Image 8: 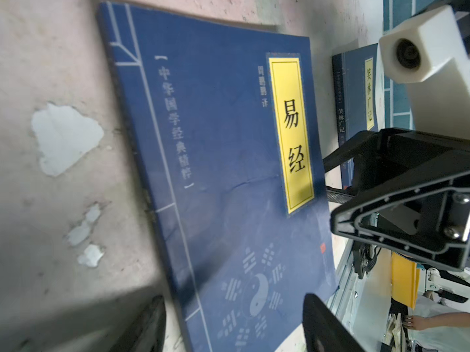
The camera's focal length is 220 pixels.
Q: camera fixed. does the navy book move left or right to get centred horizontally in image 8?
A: Left.
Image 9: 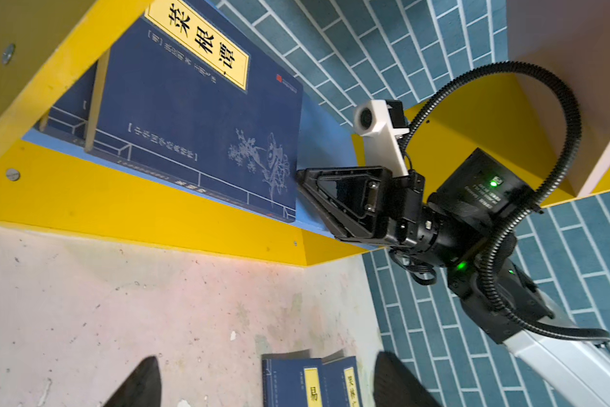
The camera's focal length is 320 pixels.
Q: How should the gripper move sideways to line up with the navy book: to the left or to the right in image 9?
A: Left.
